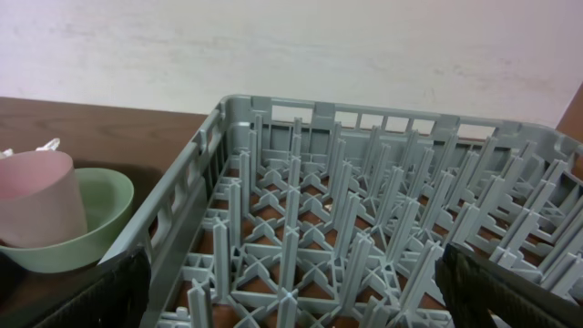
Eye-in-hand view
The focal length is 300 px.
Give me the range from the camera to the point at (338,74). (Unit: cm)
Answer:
It's roughly 56.7cm from the lens.
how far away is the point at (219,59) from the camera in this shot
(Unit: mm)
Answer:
Its depth is about 565mm.
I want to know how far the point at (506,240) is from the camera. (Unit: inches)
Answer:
The point at (506,240) sits about 12.9in away.
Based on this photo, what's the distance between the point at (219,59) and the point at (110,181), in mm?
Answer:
About 329mm apart.
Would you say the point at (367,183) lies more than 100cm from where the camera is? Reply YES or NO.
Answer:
NO
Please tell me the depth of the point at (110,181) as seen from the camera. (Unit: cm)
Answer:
Close to 32.9cm.
